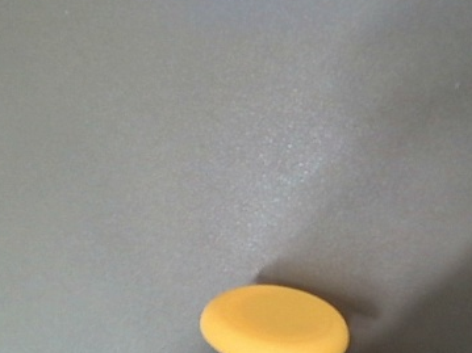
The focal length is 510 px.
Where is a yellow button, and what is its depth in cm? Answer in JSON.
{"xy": [264, 327], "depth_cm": 12.9}
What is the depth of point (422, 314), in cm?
14.5
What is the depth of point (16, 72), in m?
0.17
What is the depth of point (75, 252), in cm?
17.5
